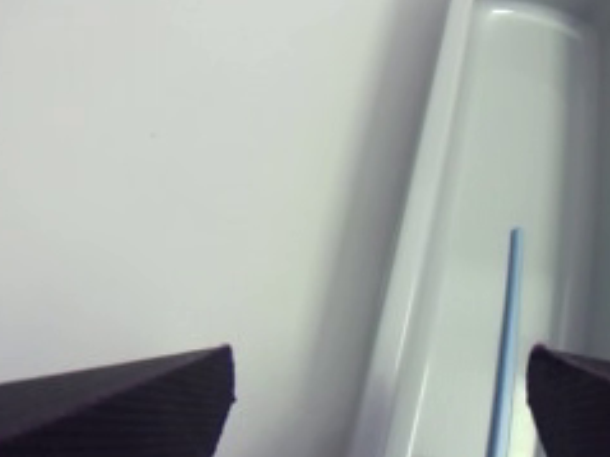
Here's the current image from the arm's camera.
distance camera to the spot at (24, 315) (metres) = 0.223
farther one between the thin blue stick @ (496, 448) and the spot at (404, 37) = spot at (404, 37)
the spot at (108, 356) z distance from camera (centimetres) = 21.5
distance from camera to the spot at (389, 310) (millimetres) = 166
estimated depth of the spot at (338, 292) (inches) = 8.7
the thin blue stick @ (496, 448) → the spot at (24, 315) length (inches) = 7.6
